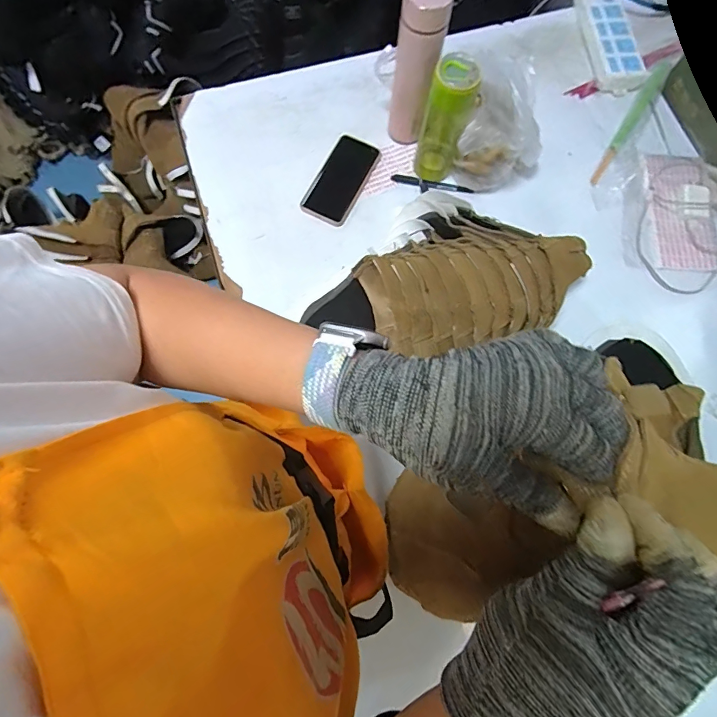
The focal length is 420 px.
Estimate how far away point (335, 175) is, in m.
0.719
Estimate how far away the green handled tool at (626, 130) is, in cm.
77.1
